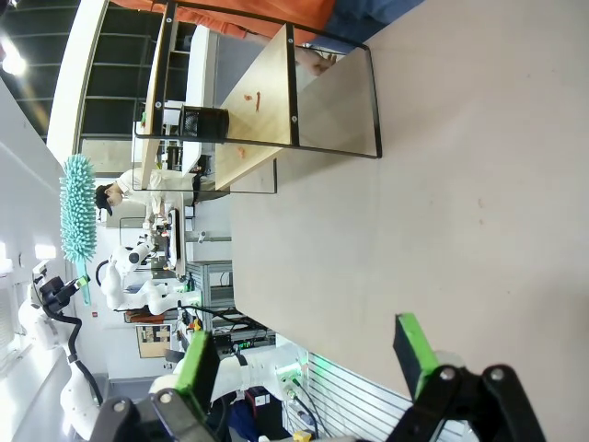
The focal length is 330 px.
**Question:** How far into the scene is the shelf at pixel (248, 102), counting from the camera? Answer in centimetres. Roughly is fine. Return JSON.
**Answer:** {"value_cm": 56}

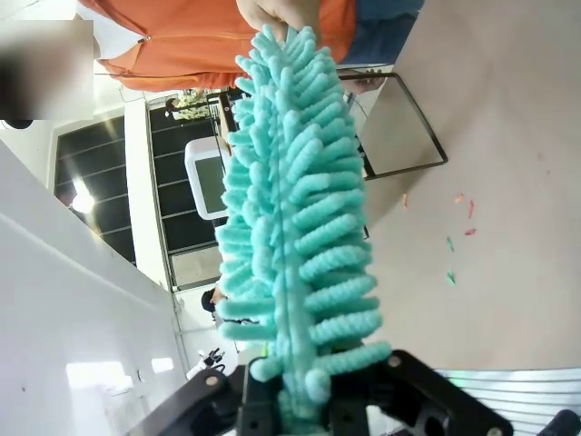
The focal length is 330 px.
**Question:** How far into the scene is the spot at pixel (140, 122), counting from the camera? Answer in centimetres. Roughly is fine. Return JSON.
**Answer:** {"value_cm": 589}

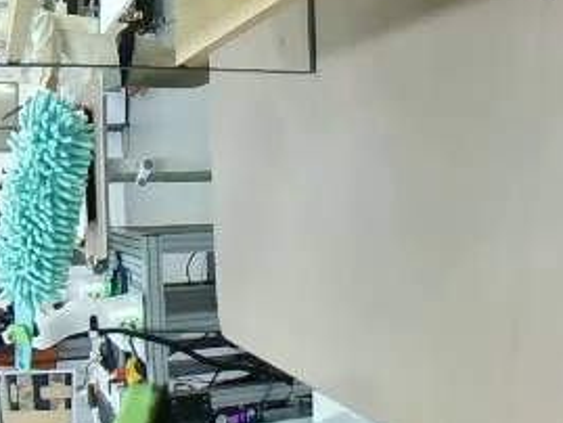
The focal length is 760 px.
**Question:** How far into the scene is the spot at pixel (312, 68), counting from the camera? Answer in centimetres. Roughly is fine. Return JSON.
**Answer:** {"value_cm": 85}

